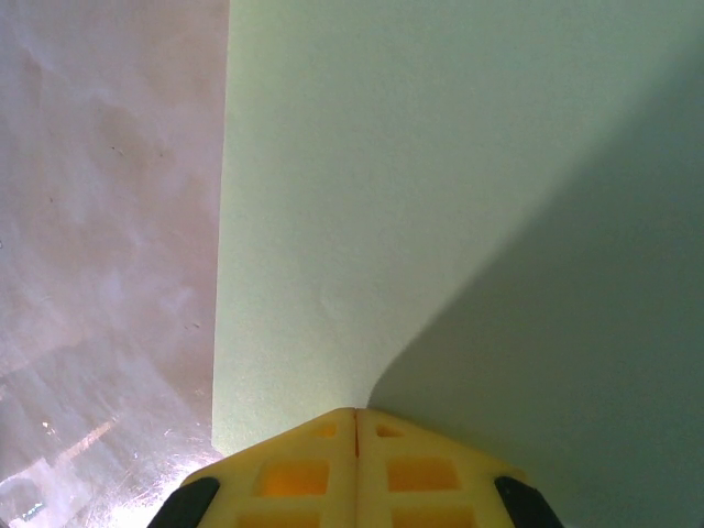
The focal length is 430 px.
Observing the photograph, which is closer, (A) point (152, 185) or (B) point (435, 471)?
(B) point (435, 471)

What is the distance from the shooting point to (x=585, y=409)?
0.070 metres

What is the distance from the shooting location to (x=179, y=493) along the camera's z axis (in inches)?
2.38

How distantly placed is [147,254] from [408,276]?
0.076 metres

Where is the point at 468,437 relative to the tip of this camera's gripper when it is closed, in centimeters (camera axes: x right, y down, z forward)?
(2.1, -0.3, -1.2)

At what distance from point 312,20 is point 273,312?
6.0cm

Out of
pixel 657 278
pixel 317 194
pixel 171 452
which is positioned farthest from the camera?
pixel 171 452

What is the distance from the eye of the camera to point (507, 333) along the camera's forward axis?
0.073 meters

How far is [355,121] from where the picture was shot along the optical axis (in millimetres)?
77

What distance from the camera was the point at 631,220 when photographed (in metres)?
0.060

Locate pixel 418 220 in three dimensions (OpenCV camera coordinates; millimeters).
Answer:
(12, -8, 76)

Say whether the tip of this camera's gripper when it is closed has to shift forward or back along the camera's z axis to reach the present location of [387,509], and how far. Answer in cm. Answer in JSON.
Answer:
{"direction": "back", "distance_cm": 3.7}

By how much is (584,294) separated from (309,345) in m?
0.056

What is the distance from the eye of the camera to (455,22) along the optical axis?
0.065 m

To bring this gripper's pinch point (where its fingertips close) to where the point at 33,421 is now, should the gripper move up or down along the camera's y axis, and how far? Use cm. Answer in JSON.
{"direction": "down", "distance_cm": 3.1}

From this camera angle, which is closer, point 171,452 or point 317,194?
point 317,194

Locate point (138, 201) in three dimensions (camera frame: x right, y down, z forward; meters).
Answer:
(-0.057, -0.018, 0.114)

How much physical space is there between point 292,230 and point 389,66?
0.037 metres

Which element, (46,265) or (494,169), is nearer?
(494,169)

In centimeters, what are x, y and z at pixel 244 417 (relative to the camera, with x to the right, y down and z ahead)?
(-2.8, 3.9, 11.3)

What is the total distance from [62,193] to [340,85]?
0.337 ft

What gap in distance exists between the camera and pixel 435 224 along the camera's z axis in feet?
0.245

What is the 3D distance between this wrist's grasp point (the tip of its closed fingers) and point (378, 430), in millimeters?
14

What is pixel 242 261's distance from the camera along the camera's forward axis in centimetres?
10.0

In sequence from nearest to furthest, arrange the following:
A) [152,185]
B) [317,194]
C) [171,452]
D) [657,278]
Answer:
[657,278], [317,194], [152,185], [171,452]

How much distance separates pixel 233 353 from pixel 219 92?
2.41 inches

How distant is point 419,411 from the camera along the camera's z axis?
0.085 metres
